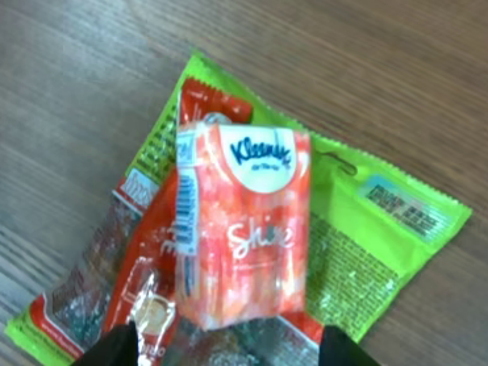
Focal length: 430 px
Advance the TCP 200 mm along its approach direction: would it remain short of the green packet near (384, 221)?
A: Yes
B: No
B
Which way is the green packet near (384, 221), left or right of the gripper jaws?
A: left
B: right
B
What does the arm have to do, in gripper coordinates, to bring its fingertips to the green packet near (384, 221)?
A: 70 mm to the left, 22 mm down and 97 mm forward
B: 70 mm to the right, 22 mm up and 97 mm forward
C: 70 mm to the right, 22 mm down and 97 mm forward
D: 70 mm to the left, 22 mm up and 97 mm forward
C
